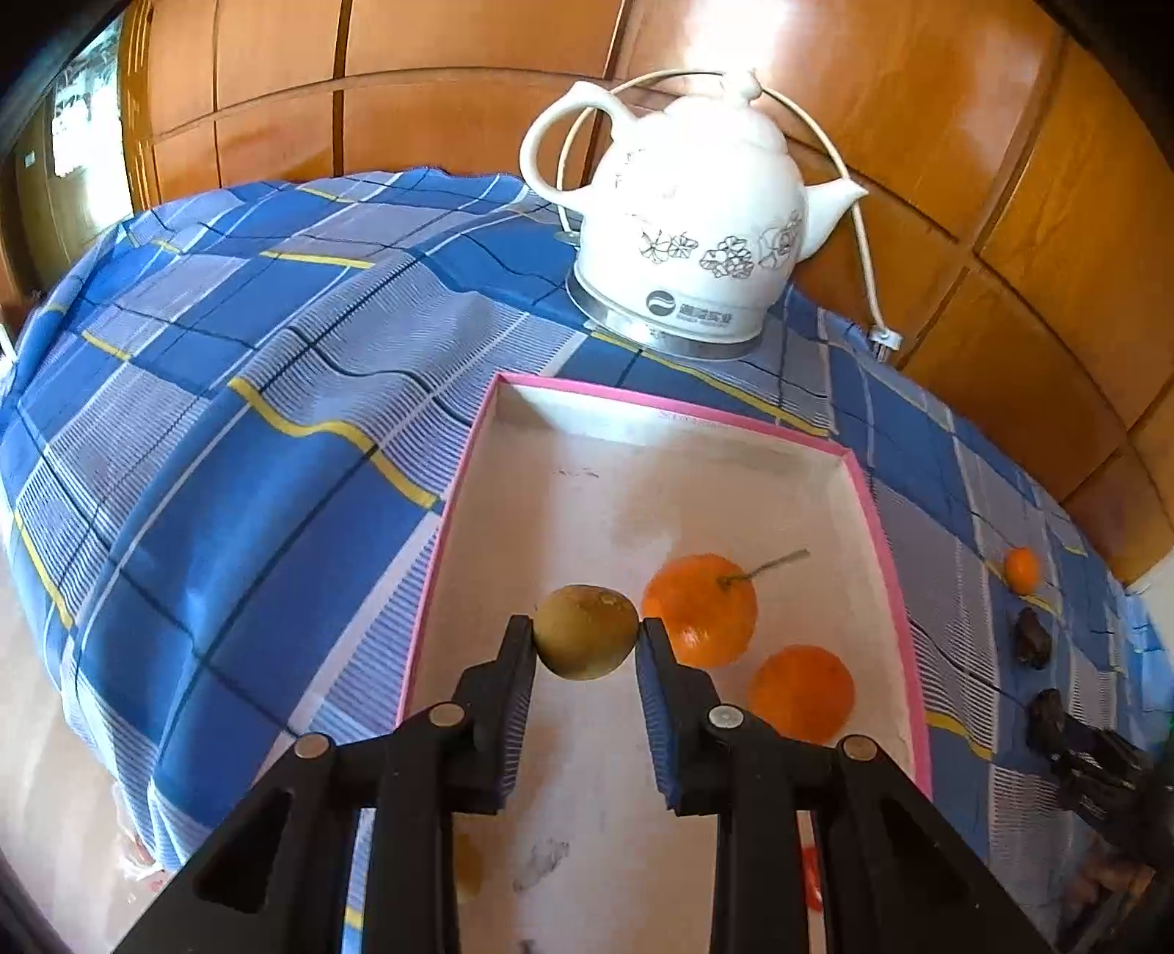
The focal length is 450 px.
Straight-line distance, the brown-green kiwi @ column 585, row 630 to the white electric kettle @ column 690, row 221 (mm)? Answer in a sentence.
distance from the brown-green kiwi @ column 585, row 630 to the white electric kettle @ column 690, row 221 is roughly 225 mm
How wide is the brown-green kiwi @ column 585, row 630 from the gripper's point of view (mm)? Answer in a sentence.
The width of the brown-green kiwi @ column 585, row 630 is 25 mm.
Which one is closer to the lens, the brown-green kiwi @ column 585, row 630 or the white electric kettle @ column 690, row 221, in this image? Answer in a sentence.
For the brown-green kiwi @ column 585, row 630 versus the white electric kettle @ column 690, row 221, closer to the camera is the brown-green kiwi.
